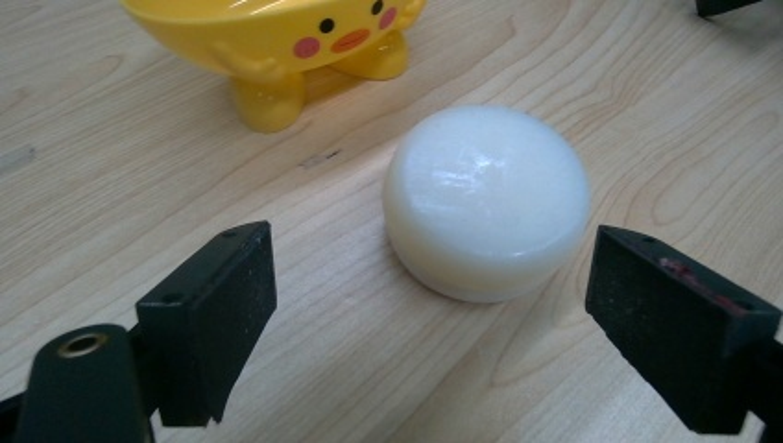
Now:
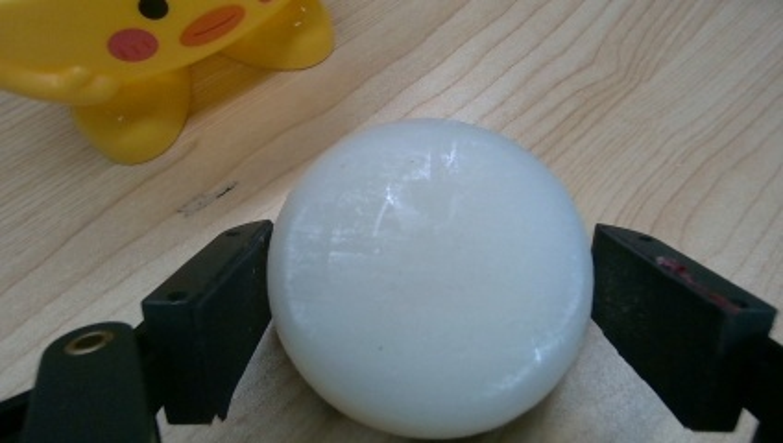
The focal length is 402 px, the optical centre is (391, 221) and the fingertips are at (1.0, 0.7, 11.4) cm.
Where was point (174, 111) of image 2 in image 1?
[298, 99]
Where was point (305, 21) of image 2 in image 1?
[391, 46]
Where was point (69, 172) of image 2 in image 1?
[223, 134]
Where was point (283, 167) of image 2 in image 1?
[373, 142]
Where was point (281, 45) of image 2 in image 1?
[372, 61]
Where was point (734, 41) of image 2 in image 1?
[697, 83]
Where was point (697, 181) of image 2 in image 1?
[665, 173]
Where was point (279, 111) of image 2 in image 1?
[369, 106]
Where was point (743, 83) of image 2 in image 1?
[702, 112]
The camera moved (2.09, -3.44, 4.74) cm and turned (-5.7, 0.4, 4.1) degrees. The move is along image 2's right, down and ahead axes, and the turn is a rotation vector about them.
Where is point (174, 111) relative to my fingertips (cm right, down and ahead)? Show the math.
In image 1: (298, 99)
Lens distortion: small
With the camera's turn undone = (298, 99) rotated by (5.7, -0.4, -4.1) degrees = (281, 61)
Parallax in x = 281 − 174 = 107 px
Pixels from centre = 281 − 391 = -110 px
Depth = (focal length × move right − pixels from centre × move ahead) / parallax = (402 × 2.09 − (-110) × 4.74) / 107 = (840.18 − (-521.4)) / 107 = 1361.58 / 107 = 12.7 cm
Right of the camera = (x − centre x) × depth / focal length = (174 − 391) × 12.7 / 402 = -6.9 cm
Down from the camera = (y − centre y) × depth / focal length = (111 − 221) × 12.7 / 402 = -3.5 cm
Offset = (right, down, depth) − fingertips = (-6.9, -3.5, 12.7) − (1.0, 0.7, 11.4) = (-7.9, -4.2, 1.3) cm
Between the fingers? no
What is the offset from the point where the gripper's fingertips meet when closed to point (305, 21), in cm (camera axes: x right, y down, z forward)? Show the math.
In image 1: (391, 46)
Lens distortion: small
With the camera's turn undone = (391, 46) rotated by (5.7, -0.4, -4.1) degrees = (373, -3)
Parallax in x = 373 − 305 = 68 px
Pixels from centre = 373 − 391 = -18 px
Depth = (focal length × move right − pixels from centre × move ahead) / parallax = (402 × 2.09 − (-18) × 4.74) / 68 = (840.18 − (-85.32)) / 68 = 925.5 / 68 = 13.6 cm
Right of the camera = (x − centre x) × depth / focal length = (305 − 391) × 13.6 / 402 = -2.9 cm
Down from the camera = (y − centre y) × depth / focal length = (21 − 221) × 13.6 / 402 = -6.8 cm
Offset = (right, down, depth) − fingertips = (-2.9, -6.8, 13.6) − (1.0, 0.7, 11.4) = (-3.9, -7.5, 2.2) cm
Between the fingers? no
